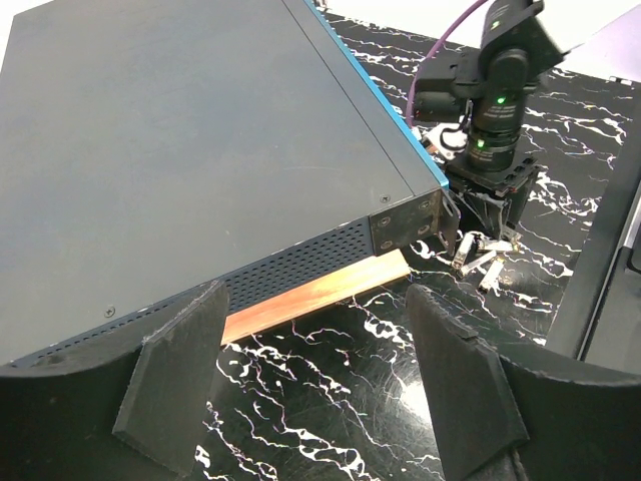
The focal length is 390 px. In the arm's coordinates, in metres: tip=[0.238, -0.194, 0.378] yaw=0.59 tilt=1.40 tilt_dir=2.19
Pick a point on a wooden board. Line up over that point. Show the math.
Wooden board: pixel (371, 273)
Spot straight below the gripper: (327, 321)
Error right in the image: about 0.018 m
Error up in the image: about 0.179 m
Image right, in the arm's axes = (cos(yaw), sin(yaw)) = (cos(0.59), sin(0.59)) = (0.831, 0.556)
Image up, in the arm's axes = (-sin(yaw), cos(yaw)) = (-0.556, 0.831)
Move = error right * image right + error up * image up = 0.018 * (0.831, 0.556) + 0.179 * (-0.556, 0.831) = (-0.085, 0.159) m
New position = tip + move = (0.238, -0.194) + (-0.085, 0.159) = (0.153, -0.035) m
Length of the move = sqrt((-0.085)^2 + 0.159^2) = 0.180 m
Lined up before moving (within 0.02 m)? 0.180 >= 0.02, so no
